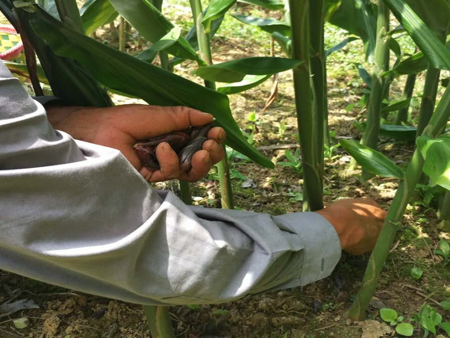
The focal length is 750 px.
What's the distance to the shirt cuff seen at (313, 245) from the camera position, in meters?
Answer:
~0.991 m
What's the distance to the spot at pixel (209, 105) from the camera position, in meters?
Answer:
~0.997 m
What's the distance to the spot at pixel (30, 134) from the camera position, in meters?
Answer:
~0.814 m
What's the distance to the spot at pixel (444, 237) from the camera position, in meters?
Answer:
~1.194 m
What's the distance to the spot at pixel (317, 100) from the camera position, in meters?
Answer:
~1.135 m
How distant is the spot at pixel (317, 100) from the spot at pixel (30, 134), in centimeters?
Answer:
~47.9 cm
